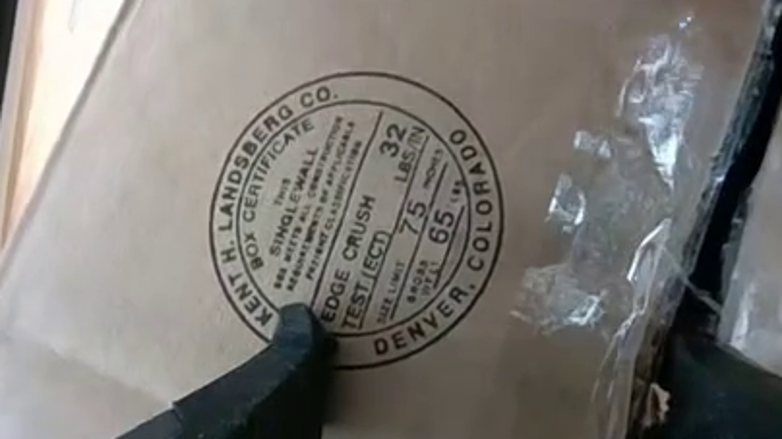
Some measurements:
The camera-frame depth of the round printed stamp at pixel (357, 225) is 11.4 cm.
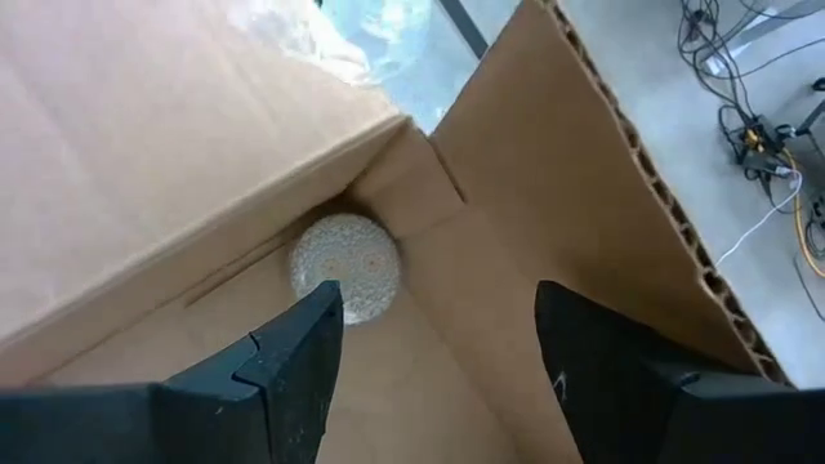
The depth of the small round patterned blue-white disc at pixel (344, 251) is 22.5 cm.
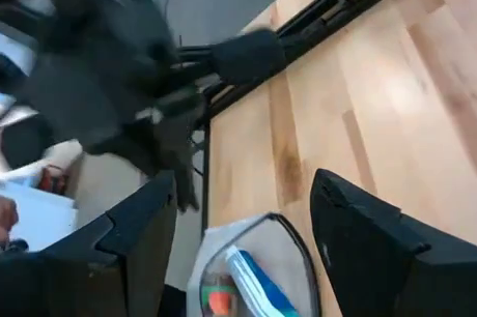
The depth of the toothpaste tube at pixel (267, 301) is 39.6 cm.
